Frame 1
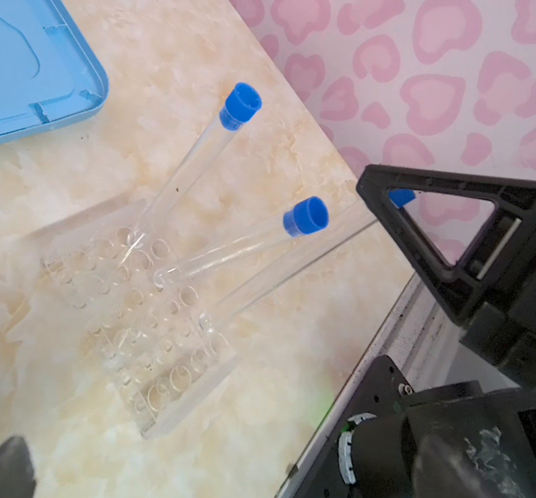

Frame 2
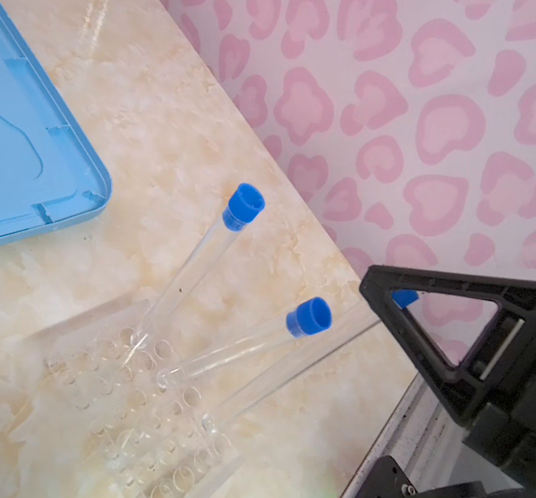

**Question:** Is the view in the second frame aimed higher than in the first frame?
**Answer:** yes

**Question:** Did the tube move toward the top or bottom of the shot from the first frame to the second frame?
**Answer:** bottom

